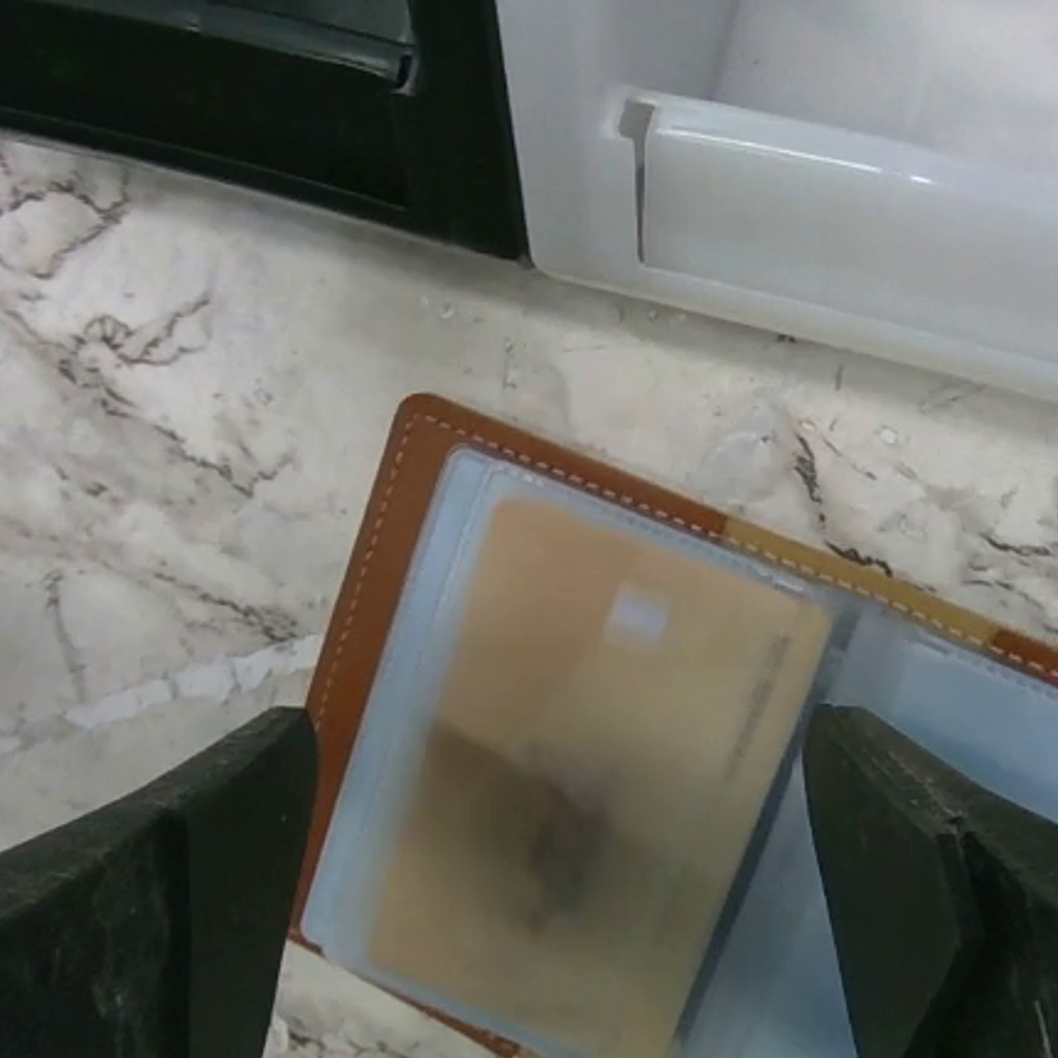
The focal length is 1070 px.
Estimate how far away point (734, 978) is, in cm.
16.7
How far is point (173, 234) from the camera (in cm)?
18.8
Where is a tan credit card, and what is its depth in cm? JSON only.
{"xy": [636, 658], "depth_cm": 16.6}
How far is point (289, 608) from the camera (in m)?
0.19
